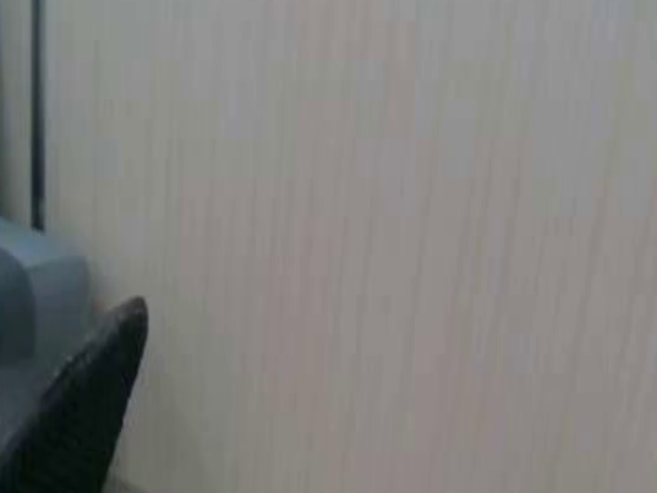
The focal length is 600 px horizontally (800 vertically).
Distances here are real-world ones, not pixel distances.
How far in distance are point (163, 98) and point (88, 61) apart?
12.3cm

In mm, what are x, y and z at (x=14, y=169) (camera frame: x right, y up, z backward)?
(-465, 84, -917)

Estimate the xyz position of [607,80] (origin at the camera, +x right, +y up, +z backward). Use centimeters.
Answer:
(27.4, 12.2, -58.3)

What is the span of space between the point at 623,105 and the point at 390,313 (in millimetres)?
300

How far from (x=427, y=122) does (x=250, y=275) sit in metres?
0.275

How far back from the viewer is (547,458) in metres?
0.659

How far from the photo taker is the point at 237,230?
0.780 metres

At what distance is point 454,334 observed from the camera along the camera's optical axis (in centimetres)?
68.4

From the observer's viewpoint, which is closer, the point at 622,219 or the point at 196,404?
the point at 622,219

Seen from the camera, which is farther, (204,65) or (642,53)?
(204,65)

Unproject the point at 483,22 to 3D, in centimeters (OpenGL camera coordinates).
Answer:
(16.1, 17.2, -62.3)

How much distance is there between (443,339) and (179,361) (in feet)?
1.255

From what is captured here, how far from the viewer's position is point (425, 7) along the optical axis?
0.645m

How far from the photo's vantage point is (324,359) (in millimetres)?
756

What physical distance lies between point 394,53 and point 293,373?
32.7 centimetres

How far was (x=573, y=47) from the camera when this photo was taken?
23.31 inches

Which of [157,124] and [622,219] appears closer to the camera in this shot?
[622,219]

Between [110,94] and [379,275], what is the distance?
1.347ft

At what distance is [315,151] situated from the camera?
28.36 inches

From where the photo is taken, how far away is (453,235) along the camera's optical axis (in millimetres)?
667

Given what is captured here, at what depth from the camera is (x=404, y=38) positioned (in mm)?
659
